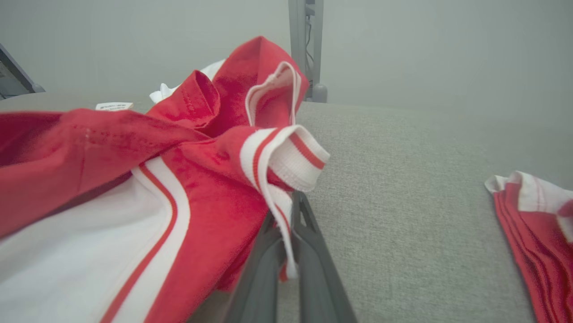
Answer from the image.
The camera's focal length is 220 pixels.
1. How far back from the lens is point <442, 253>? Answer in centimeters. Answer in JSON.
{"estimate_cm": 13.8}
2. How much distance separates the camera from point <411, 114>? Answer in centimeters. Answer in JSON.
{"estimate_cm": 27.2}
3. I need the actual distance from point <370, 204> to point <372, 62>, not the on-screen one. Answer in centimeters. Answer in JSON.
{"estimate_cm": 45.2}
